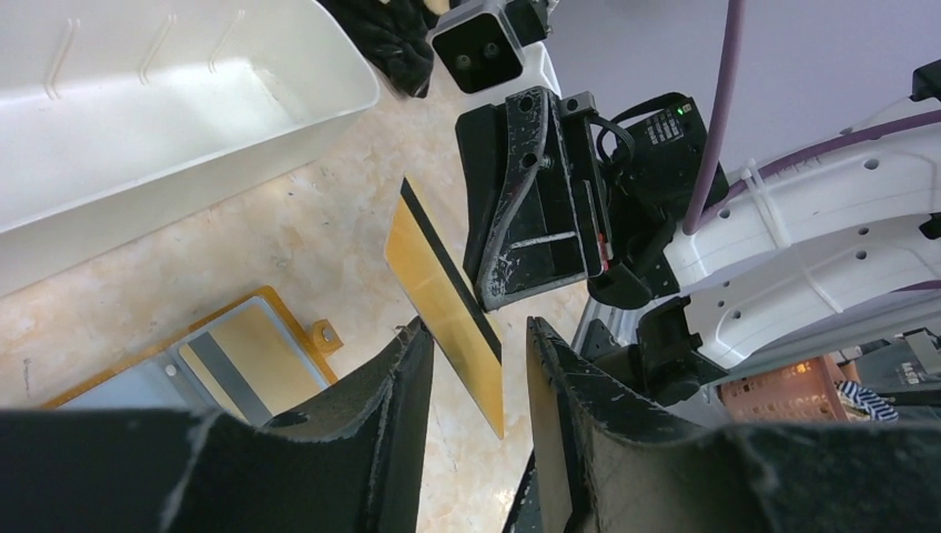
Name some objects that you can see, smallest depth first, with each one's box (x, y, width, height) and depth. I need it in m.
1. white plastic bin: [0, 0, 380, 295], 0.293 m
2. black cloth: [318, 0, 119, 98], 0.502 m
3. orange plastic basket: [719, 355, 129, 67], 0.780 m

